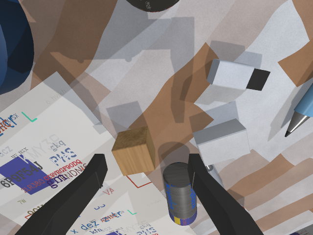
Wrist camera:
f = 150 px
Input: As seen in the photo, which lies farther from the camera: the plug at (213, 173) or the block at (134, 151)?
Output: the plug
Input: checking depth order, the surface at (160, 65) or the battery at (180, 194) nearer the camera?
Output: the surface at (160, 65)
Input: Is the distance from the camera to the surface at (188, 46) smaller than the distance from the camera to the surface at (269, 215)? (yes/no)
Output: yes
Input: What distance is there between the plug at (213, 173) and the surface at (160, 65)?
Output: 12.5 centimetres
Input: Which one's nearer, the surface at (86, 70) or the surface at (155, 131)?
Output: the surface at (86, 70)
